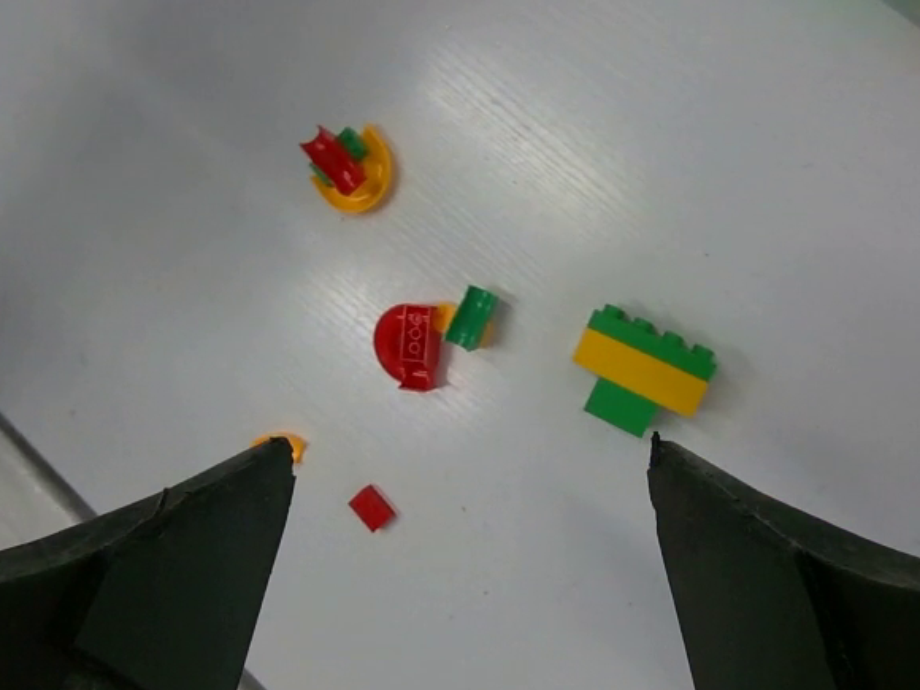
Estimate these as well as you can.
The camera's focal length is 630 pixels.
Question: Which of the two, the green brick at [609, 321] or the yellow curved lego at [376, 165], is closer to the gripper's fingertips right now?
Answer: The green brick.

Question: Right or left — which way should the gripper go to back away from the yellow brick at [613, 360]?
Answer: Left.

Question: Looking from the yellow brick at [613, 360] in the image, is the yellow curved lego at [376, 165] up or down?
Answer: Up.

